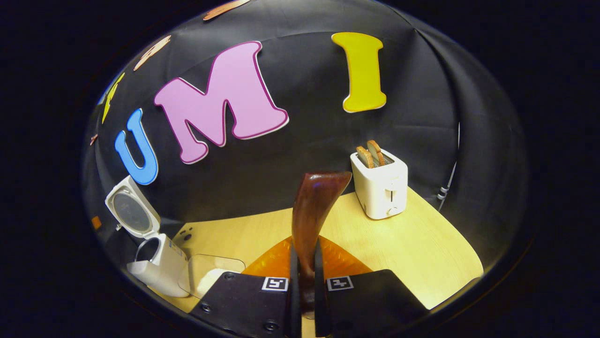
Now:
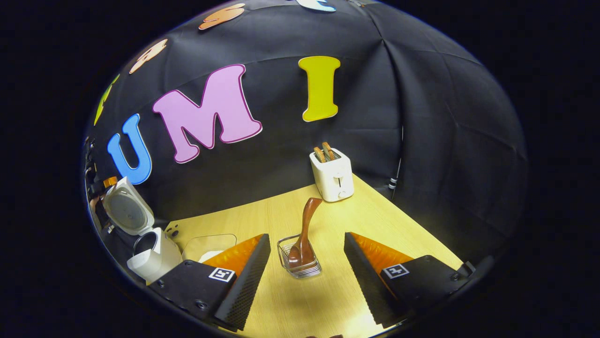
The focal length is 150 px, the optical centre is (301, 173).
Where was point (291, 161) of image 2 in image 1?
[325, 162]
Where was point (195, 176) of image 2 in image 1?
[207, 178]
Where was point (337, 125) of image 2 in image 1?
[385, 119]
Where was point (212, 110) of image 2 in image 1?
[221, 97]
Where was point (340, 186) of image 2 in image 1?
[391, 201]
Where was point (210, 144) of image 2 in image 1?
[220, 141]
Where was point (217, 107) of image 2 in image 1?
[227, 93]
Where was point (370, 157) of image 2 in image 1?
[421, 160]
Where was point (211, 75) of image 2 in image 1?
[219, 56]
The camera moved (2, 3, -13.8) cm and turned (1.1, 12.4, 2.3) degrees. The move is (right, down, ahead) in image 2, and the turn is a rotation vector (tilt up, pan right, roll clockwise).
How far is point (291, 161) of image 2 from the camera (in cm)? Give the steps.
Match in image 1: (325, 162)
Lens distortion: small
Corrected for the turn = (325, 162) rotated by (-1.1, -12.4, -2.3) degrees = (292, 165)
Disparity in y = 165 - 161 = 4 px, too small to triangulate
Depth ≈ 61.2 cm
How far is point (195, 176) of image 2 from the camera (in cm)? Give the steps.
Match in image 1: (207, 178)
Lens distortion: too large to triangulate
Depth ≈ 49.5 cm
